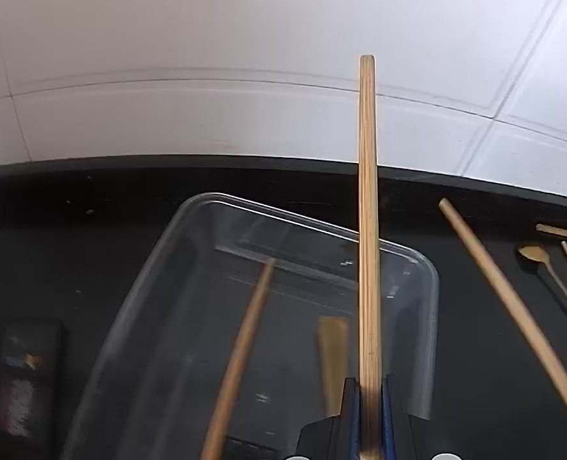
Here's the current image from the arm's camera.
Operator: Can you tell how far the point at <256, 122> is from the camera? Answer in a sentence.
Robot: The depth is 35.3 centimeters.
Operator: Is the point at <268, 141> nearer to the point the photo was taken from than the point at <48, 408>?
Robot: No.
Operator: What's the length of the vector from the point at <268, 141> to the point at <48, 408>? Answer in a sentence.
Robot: My estimate is 29.8 centimeters.
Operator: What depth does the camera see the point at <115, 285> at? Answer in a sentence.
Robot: It's 32.7 centimeters away.
